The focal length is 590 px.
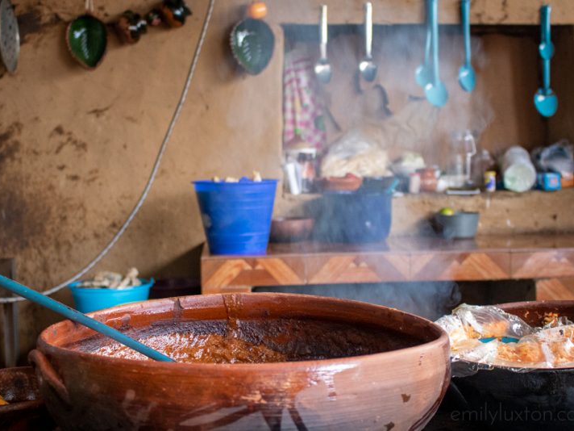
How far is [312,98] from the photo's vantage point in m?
4.80

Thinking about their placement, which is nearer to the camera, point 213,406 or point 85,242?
point 213,406

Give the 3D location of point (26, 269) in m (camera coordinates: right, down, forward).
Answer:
(-1.80, 0.37, 4.12)

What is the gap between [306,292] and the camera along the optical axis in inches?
152

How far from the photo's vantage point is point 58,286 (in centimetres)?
378

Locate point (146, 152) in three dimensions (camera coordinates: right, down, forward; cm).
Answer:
(-98, -44, 412)

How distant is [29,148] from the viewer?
4.10 m

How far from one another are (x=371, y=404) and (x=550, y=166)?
4.15m

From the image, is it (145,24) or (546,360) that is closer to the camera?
(546,360)

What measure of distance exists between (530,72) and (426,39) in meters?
1.12

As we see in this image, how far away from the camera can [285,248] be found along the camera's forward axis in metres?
3.68

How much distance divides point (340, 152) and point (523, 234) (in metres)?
1.48

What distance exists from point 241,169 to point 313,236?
27.3 inches

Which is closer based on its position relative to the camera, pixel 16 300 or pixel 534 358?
pixel 534 358

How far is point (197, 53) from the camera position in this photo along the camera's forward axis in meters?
3.94

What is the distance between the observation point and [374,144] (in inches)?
184

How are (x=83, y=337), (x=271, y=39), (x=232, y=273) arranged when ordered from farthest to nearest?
(x=271, y=39) > (x=232, y=273) > (x=83, y=337)

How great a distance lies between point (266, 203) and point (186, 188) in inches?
33.3

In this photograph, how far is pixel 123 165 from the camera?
4.12m

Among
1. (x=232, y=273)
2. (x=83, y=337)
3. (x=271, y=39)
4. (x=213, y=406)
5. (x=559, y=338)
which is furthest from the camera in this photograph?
(x=271, y=39)

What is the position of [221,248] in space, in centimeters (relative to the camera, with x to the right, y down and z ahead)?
(-39, 19, 351)

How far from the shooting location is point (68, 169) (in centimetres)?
411

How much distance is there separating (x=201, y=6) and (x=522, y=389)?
3.58 meters
